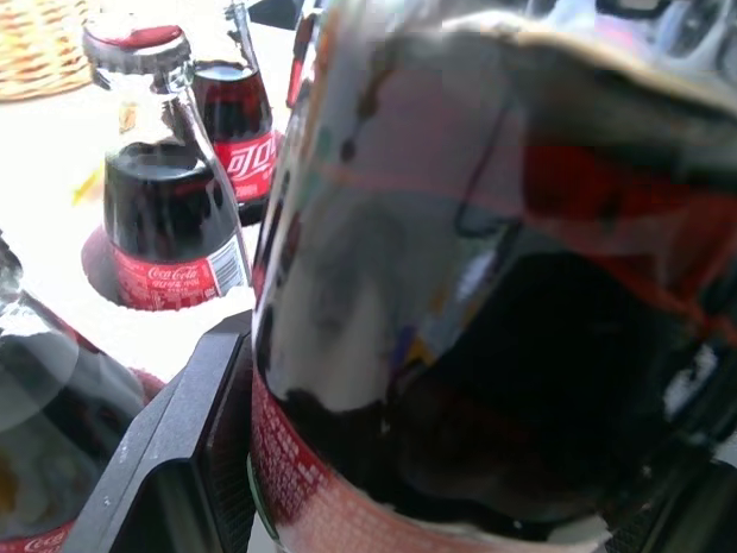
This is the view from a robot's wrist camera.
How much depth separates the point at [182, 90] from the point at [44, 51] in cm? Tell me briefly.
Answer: It's 23.3 centimetres deeper.
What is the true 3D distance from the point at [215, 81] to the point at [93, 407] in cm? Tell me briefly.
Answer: Around 15.6 centimetres, point to point.
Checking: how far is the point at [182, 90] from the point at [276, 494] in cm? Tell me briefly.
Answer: approx 13.0 centimetres
